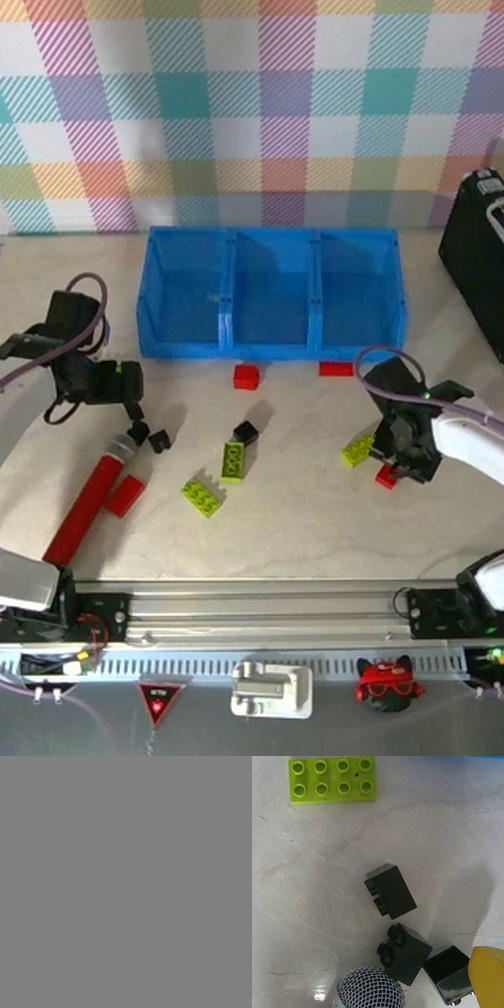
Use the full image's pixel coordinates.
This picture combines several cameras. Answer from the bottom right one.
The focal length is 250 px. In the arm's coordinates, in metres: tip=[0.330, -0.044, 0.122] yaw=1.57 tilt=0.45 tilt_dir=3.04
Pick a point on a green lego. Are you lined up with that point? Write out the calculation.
Green lego: at (333, 779)
Where the gripper would land: (342, 910)
Offset right in the picture ≈ -0.007 m
Offset up in the picture ≈ 0.098 m
Picture right, in the arm's axes = (cos(yaw), sin(yaw)) = (cos(1.57), sin(1.57)) = (0.001, 1.000)
Picture up, in the arm's axes = (-sin(yaw), cos(yaw)) = (-1.000, 0.001)
Move = offset right × picture right + offset up × picture up = -0.007 × (0.001, 1.000) + 0.098 × (-1.000, 0.001) = (-0.098, -0.007) m
Goal = tip + move = (0.330, -0.044) + (-0.098, -0.007) = (0.232, -0.051) m
Length of the move = √((-0.098)² + (-0.007)²) = 0.098 m
Lined up (within 0.02 m)? 0.098 ≥ 0.02, so no
